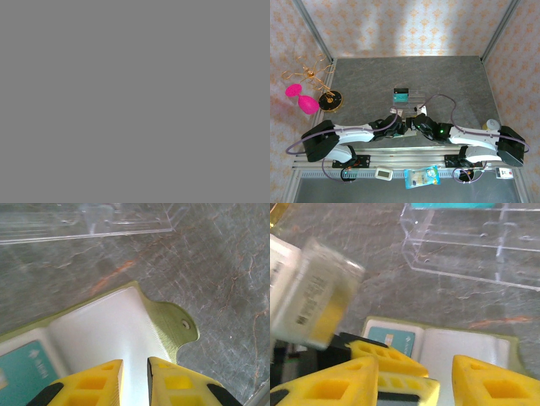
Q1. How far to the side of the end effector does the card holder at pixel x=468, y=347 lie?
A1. 1.8 inches right

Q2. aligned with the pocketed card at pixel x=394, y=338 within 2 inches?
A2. No

